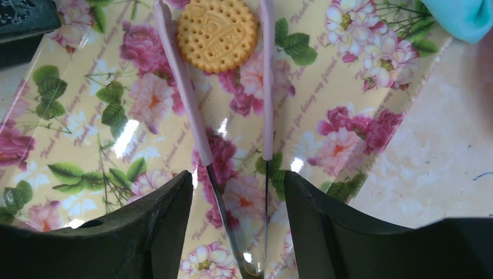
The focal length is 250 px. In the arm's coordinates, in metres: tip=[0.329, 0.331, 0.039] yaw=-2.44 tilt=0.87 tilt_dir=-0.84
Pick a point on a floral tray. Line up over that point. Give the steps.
Floral tray: pixel (96, 145)
Spot straight below the gripper: (241, 172)
Gap right in the picture: about -0.097 m
Gap up in the picture: about 0.017 m
Picture right, in the arm's axes = (cos(yaw), sin(yaw)) = (cos(-2.44), sin(-2.44)) = (-0.764, -0.645)
Picture up, in the arm's axes = (-sin(yaw), cos(yaw)) = (0.645, -0.764)
Move = gap right * picture right + gap up * picture up = -0.097 * (-0.764, -0.645) + 0.017 * (0.645, -0.764) = (0.085, 0.050) m
Goal = tip + move = (0.329, 0.331) + (0.085, 0.050) = (0.414, 0.381) m
Distance to move = sqrt(0.085^2 + 0.050^2) = 0.099 m
Lined up before moving (within 0.02 m)? 0.099 >= 0.02, so no
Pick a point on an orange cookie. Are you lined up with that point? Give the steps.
Orange cookie: pixel (216, 21)
Spot straight below the gripper: (241, 172)
Gap right in the picture: about -0.014 m
Gap up in the picture: about 0.090 m
Picture right, in the arm's axes = (cos(yaw), sin(yaw)) = (cos(-2.44), sin(-2.44)) = (-0.764, -0.645)
Picture up, in the arm's axes = (-sin(yaw), cos(yaw)) = (0.645, -0.764)
Move = gap right * picture right + gap up * picture up = -0.014 * (-0.764, -0.645) + 0.090 * (0.645, -0.764) = (0.069, -0.060) m
Goal = tip + move = (0.329, 0.331) + (0.069, -0.060) = (0.398, 0.271) m
Distance to move = sqrt(0.069^2 + (-0.060)^2) = 0.091 m
Lined up (within 0.02 m)? 0.091 >= 0.02, so no
